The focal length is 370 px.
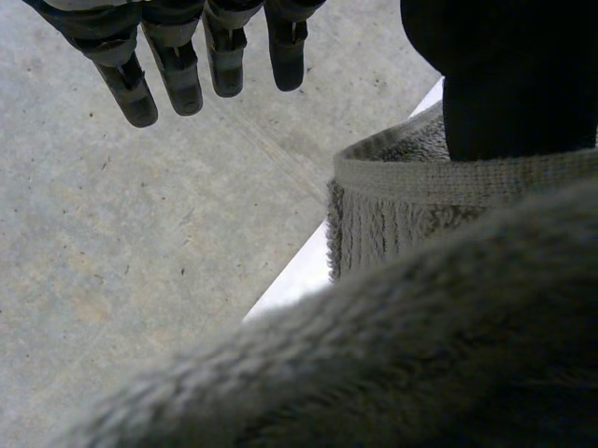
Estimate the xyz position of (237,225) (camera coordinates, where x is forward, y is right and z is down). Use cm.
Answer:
(49.3, -8.3, -0.2)

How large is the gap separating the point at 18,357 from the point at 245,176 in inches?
13.21

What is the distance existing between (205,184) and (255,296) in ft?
0.536

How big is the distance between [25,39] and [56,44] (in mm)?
32

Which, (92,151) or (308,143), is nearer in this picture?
(92,151)

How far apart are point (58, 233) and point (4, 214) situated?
0.195 feet

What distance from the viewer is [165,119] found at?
0.483m

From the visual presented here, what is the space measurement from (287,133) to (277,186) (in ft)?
0.263

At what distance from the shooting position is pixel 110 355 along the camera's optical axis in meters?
0.429

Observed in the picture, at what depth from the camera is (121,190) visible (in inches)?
17.95

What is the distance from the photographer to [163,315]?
17.77 inches

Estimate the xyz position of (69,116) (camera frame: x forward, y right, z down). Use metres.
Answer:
(0.449, -0.284, -0.137)

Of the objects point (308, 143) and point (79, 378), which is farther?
point (308, 143)

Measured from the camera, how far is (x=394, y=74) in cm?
60.2

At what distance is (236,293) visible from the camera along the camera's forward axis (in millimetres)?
481

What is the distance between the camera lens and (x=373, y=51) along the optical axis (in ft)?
1.952

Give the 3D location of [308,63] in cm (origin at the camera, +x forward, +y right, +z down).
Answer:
(55.7, 1.4, -24.9)

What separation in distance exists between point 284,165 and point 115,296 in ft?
0.908

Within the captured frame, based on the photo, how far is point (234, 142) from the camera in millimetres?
507

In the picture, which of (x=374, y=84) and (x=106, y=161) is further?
(x=374, y=84)

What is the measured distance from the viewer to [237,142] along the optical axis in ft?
1.668
